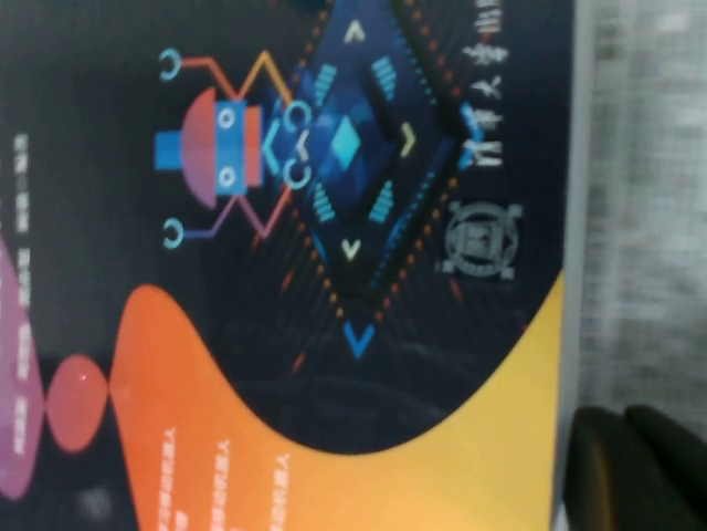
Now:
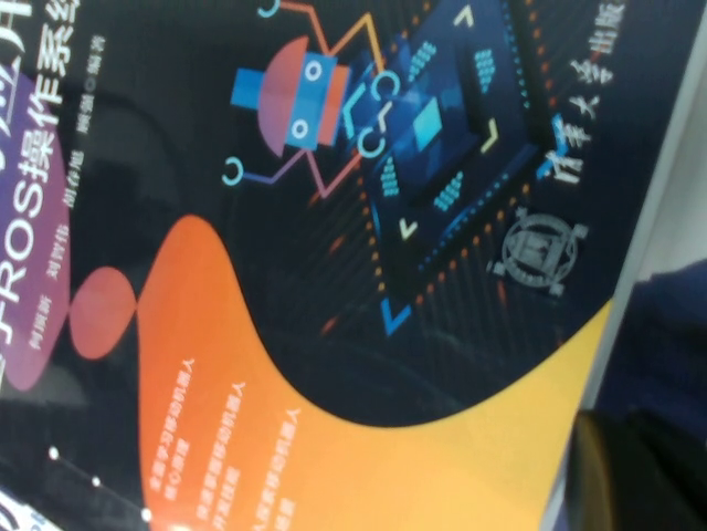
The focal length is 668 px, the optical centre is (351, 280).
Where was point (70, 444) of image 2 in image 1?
out of view
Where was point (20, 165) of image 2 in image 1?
out of view
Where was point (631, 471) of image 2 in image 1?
on the gripper
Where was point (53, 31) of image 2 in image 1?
out of view
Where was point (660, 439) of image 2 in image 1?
on the gripper
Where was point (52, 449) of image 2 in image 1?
out of view
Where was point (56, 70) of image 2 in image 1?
out of view
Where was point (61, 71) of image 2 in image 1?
out of view
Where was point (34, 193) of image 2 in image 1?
out of view
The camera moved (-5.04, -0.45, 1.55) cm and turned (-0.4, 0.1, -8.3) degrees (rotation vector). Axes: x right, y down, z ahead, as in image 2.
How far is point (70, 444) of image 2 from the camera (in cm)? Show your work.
Match in image 1: out of view, so can't triangulate
Estimated depth ≈ 18.4 cm
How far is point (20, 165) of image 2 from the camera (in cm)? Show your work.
Match in image 1: out of view, so can't triangulate
Estimated depth ≈ 19.0 cm
